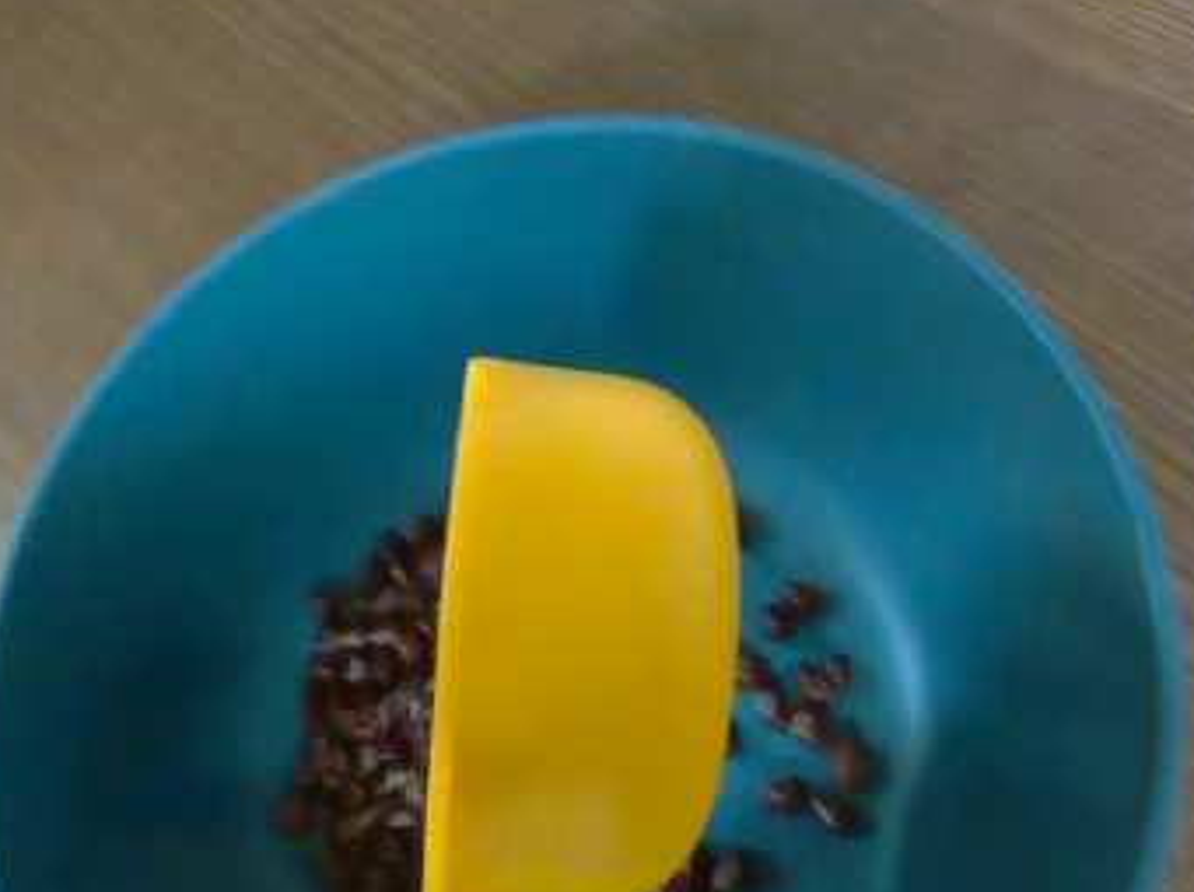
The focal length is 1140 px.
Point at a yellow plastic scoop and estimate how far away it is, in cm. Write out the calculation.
Location: (582, 704)
Edge pixels: (438, 670), (728, 695)
Apparent span = √((728 - 438)² + (695 - 670)²) = 291 px
Actual span ≈ 2.7 cm
Distance from the camera = focal length · actual span / apparent span = 1140 · 2.7 / 291 = 10.6 cm
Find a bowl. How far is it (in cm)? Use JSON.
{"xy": [677, 253], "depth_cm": 18.5}
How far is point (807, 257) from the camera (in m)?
0.170
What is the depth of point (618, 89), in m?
0.303
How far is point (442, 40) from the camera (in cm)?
32.8
